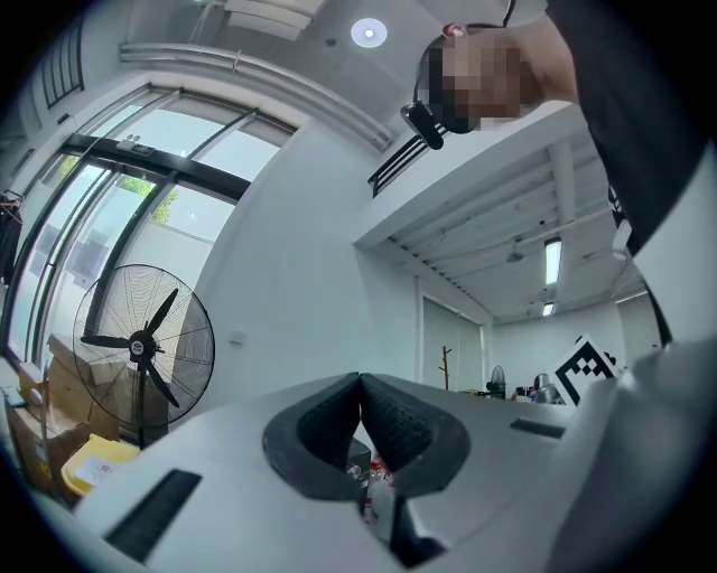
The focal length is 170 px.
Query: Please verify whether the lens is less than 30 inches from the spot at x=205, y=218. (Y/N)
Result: N
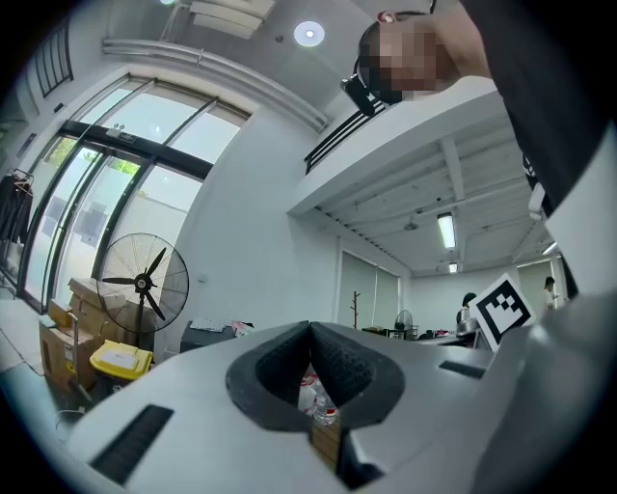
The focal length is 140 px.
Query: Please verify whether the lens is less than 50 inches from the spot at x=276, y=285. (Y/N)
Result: N
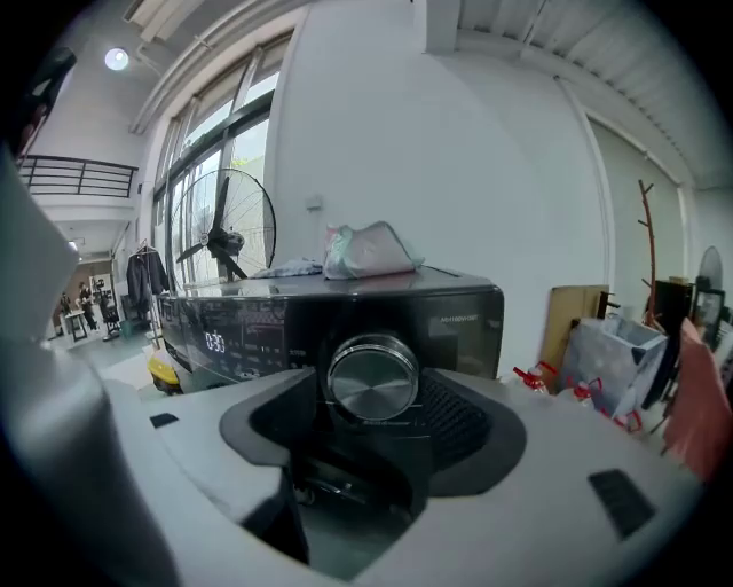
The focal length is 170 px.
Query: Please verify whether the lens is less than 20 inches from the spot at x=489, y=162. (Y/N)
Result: N
